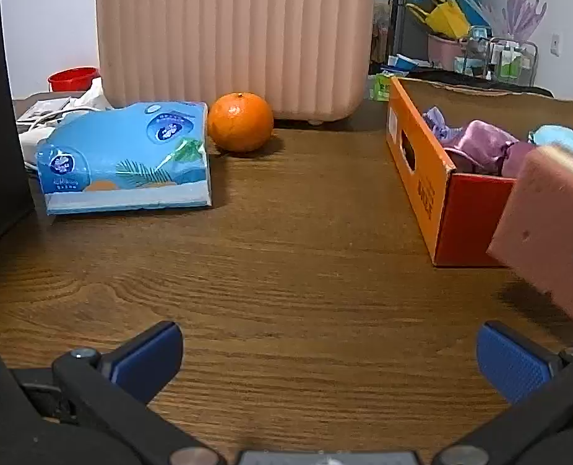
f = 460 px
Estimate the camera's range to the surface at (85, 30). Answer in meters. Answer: 2.461 m
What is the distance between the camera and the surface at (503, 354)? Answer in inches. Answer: 4.6 in
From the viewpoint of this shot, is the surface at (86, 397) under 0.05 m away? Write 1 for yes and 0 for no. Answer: 0
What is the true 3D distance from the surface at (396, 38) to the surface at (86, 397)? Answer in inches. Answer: 123.4 in
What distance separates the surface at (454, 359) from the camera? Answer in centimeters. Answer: 22.9 cm
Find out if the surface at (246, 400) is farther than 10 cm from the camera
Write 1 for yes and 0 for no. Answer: 1
